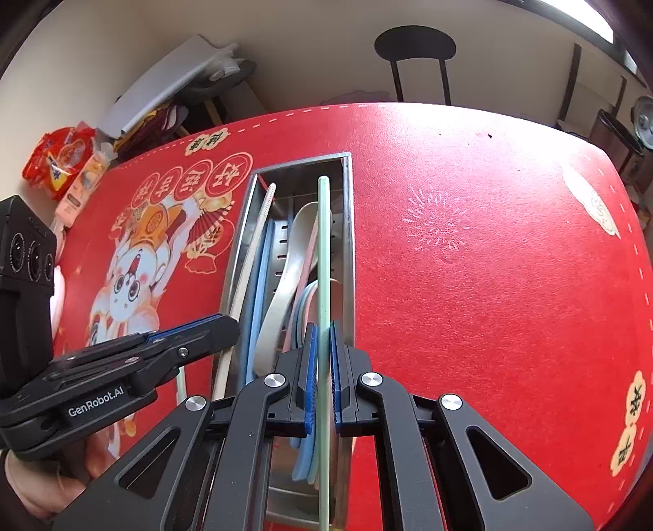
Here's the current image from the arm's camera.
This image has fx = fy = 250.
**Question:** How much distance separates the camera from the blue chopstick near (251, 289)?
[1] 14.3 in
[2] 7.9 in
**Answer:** 2

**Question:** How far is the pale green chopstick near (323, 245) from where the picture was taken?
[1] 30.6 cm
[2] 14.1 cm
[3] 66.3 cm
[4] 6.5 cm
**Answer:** 2

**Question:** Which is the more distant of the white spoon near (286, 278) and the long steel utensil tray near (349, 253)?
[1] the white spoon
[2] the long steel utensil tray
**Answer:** 1

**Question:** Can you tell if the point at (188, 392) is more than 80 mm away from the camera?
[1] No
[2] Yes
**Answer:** 2

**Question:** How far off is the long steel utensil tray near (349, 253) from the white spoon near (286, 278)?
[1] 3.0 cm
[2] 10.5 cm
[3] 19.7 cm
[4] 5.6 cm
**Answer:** 4

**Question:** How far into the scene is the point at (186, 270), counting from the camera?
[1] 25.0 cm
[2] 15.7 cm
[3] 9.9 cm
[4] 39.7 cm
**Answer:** 1

